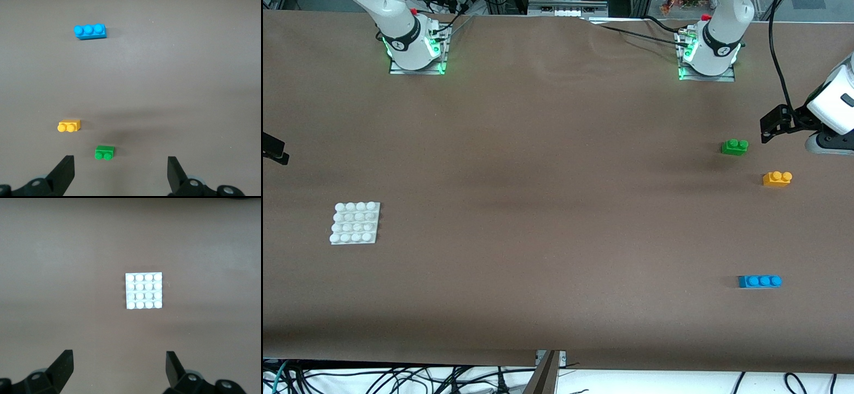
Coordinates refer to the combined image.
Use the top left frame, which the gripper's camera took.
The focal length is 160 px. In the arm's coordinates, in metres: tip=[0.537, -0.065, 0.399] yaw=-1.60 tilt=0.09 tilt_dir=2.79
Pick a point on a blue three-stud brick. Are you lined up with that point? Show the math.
Blue three-stud brick: at (90, 31)
Where the gripper would land: (132, 97)
Offset right in the picture ≈ -0.125 m
Offset up in the picture ≈ 0.216 m
Picture right, in the arm's axes = (cos(yaw), sin(yaw)) = (cos(-1.60), sin(-1.60)) = (-0.029, -1.000)
Picture up, in the arm's axes = (-sin(yaw), cos(yaw)) = (1.000, -0.029)
Move = offset right × picture right + offset up × picture up = -0.125 × (-0.029, -1.000) + 0.216 × (1.000, -0.029) = (0.220, 0.119) m
Target = tip + move = (0.537, -0.065) + (0.220, 0.119) = (0.757, 0.054) m
Length of the move = √(0.220² + 0.119²) = 0.250 m
Lined up (within 0.02 m)? 0.250 ≥ 0.02, so no
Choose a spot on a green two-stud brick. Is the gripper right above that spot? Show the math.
Green two-stud brick: at (105, 153)
Where the gripper would land: (132, 97)
Offset right in the picture ≈ -0.097 m
Offset up in the picture ≈ -0.189 m
Picture right, in the arm's axes = (cos(yaw), sin(yaw)) = (cos(-1.60), sin(-1.60)) = (-0.029, -1.000)
Picture up, in the arm's axes = (-sin(yaw), cos(yaw)) = (1.000, -0.029)
Move = offset right × picture right + offset up × picture up = -0.097 × (-0.029, -1.000) + (-0.189) × (1.000, -0.029) = (-0.186, 0.102) m
Target = tip + move = (0.537, -0.065) + (-0.186, 0.102) = (0.351, 0.037) m
Length of the move = √((-0.186)² + 0.102²) = 0.212 m
Lined up (within 0.02 m)? 0.212 ≥ 0.02, so no
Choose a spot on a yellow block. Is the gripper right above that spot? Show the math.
Yellow block: at (69, 126)
Where the gripper would land: (132, 97)
Offset right in the picture ≈ -0.214 m
Offset up in the picture ≈ -0.088 m
Picture right, in the arm's axes = (cos(yaw), sin(yaw)) = (cos(-1.60), sin(-1.60)) = (-0.029, -1.000)
Picture up, in the arm's axes = (-sin(yaw), cos(yaw)) = (1.000, -0.029)
Move = offset right × picture right + offset up × picture up = -0.214 × (-0.029, -1.000) + (-0.088) × (1.000, -0.029) = (-0.082, 0.217) m
Target = tip + move = (0.537, -0.065) + (-0.082, 0.217) = (0.455, 0.152) m
Length of the move = √((-0.082)² + 0.217²) = 0.232 m
Lined up (within 0.02 m)? 0.232 ≥ 0.02, so no
